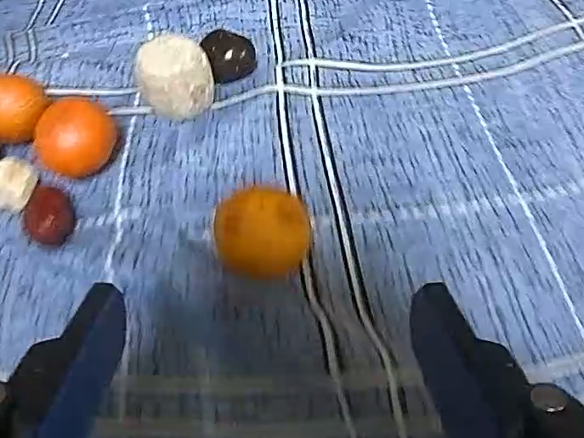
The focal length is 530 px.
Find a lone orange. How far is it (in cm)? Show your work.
Location: (262, 231)
Edge pixels: (212, 231), (312, 231)
Apparent size = 312 - 212 = 100 px
Actual size ~ 3.2 cm
Distance = focal length * actual size / apparent size = 530 * 3.2 / 100 = 17.0 cm
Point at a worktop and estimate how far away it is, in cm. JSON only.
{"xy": [485, 76], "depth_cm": 23.1}
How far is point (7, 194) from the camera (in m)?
0.196
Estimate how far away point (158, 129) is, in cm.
22.9
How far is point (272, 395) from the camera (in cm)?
14.5
